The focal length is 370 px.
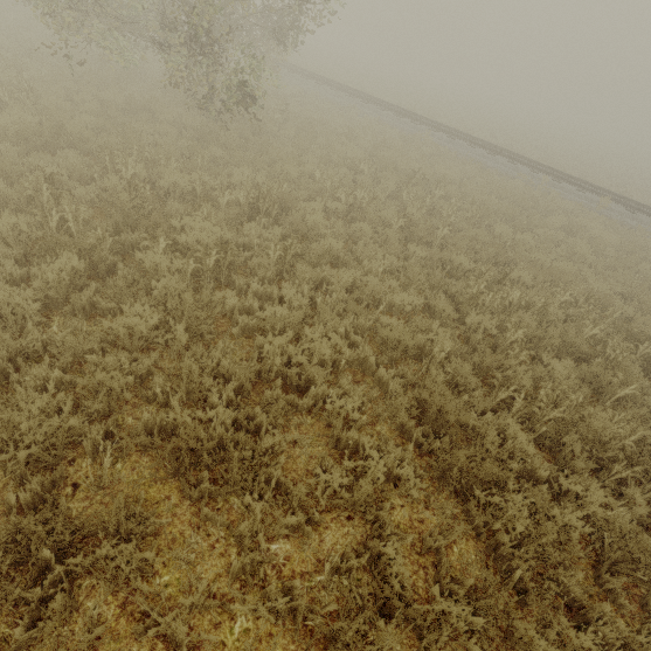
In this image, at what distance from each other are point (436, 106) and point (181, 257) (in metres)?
32.2

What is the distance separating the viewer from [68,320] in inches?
188

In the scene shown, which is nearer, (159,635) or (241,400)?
(159,635)

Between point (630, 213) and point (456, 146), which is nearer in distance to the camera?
point (630, 213)

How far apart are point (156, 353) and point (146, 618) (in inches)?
106

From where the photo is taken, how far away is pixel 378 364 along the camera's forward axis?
219 inches

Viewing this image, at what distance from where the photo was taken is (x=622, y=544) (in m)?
4.04

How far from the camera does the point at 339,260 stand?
7561mm

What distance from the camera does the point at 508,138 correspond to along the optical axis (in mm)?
26434

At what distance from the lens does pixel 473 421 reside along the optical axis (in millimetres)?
4985

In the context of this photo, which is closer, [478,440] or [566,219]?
[478,440]

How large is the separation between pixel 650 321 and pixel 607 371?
3275 millimetres

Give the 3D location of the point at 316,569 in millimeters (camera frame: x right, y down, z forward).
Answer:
(-92, 2234, 3408)

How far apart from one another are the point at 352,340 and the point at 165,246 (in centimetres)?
335

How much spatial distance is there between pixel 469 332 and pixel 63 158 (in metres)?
8.83

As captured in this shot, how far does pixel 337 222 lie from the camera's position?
26.9 ft

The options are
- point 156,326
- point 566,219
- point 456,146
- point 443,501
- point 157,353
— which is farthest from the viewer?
point 456,146

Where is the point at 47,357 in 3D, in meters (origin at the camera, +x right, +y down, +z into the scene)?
(-2.97, 0.34, 3.88)

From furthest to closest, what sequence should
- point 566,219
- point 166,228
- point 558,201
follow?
point 558,201, point 566,219, point 166,228

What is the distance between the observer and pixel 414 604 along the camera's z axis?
3.24 meters

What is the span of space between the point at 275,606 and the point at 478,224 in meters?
11.4
